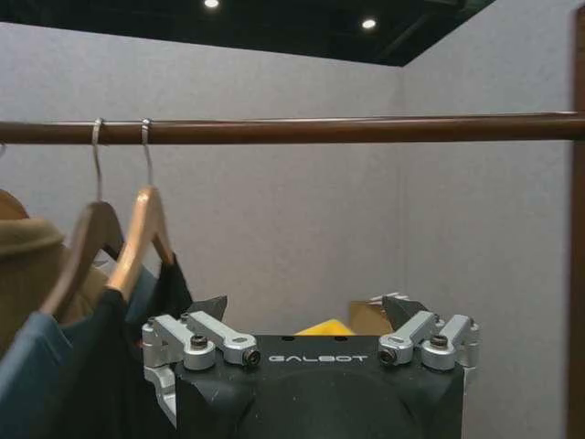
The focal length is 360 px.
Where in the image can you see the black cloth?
(159,301)

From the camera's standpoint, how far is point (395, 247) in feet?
3.373

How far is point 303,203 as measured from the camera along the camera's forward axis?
1117 mm

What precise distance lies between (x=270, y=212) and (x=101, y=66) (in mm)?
616

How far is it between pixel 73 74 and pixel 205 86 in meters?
0.346

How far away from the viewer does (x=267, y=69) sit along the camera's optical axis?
1084mm

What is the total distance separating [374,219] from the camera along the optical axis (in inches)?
39.92

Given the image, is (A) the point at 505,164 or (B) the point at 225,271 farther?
(B) the point at 225,271

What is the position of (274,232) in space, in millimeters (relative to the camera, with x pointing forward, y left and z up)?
(1109, 46, -30)

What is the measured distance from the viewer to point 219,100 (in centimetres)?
104.9

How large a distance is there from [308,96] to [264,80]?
0.465 feet

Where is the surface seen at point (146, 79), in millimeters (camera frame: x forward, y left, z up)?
(1002, 401, 404)

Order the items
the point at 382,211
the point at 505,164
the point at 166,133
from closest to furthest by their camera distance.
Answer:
1. the point at 166,133
2. the point at 505,164
3. the point at 382,211

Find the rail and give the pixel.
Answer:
[366, 130]

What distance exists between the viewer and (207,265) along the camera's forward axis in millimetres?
1070

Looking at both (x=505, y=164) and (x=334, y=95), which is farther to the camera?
(x=334, y=95)

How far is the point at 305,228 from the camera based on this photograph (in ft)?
3.674

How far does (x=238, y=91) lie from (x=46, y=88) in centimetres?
50.9

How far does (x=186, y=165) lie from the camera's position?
41.01 inches
